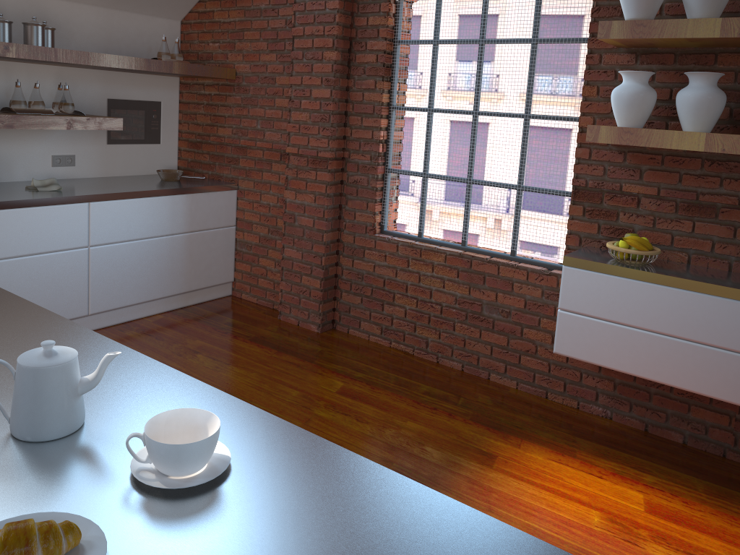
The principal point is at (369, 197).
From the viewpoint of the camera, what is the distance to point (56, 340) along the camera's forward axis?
1494 millimetres

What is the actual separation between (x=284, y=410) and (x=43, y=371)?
7.21 feet

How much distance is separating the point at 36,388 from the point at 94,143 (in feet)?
12.6

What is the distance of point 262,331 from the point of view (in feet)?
13.7

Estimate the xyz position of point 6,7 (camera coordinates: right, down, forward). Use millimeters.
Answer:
(-2271, -1185, 3968)

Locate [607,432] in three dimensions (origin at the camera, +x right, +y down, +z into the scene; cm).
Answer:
(116, 115, 310)

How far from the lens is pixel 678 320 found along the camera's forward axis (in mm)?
2696

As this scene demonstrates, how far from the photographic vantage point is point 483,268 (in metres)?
3.60

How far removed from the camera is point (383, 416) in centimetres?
311

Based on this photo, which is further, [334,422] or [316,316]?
[316,316]

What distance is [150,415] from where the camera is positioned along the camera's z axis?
46.2 inches

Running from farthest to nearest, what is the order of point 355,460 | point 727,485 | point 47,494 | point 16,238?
point 16,238 → point 727,485 → point 355,460 → point 47,494

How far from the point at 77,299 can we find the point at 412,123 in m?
4.61

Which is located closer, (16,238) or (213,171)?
(16,238)

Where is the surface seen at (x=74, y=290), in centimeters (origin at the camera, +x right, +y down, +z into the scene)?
(-178, 56, 383)

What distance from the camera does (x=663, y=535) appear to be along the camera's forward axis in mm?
2345

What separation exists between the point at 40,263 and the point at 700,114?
348 cm

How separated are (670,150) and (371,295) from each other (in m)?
1.98

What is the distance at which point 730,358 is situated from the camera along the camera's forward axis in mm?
2589

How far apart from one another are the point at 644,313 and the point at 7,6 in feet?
13.3

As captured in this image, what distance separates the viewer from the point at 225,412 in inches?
47.3

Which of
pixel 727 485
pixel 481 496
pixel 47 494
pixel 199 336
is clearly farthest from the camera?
pixel 199 336

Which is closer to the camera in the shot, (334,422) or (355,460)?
(355,460)
